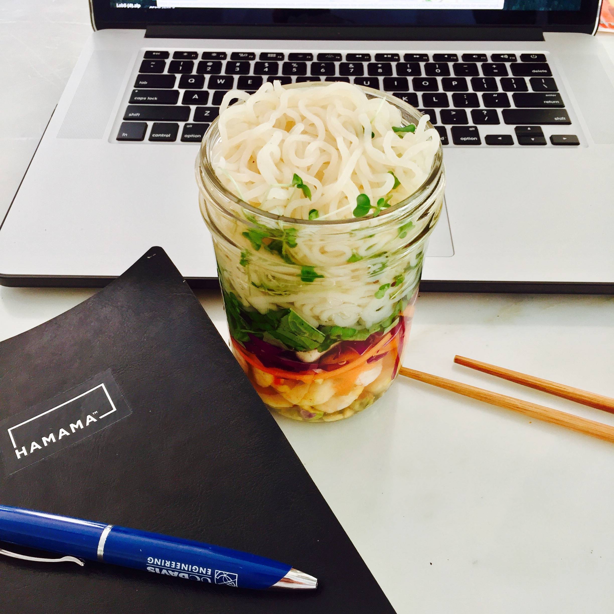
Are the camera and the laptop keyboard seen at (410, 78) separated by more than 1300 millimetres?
No
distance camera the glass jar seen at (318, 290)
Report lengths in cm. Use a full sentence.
The glass jar seen at (318, 290) sits 36.6 centimetres from the camera.
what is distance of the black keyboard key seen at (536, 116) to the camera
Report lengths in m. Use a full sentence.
In camera coordinates, the black keyboard key seen at (536, 116) has a depth of 0.528 metres.
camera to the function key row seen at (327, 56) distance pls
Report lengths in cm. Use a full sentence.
The camera sees the function key row seen at (327, 56) at a depth of 57.1 centimetres.
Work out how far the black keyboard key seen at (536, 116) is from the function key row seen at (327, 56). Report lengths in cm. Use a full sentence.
The distance from the black keyboard key seen at (536, 116) to the function key row seen at (327, 56) is 14.3 centimetres.
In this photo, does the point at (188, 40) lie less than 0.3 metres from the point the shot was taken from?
No
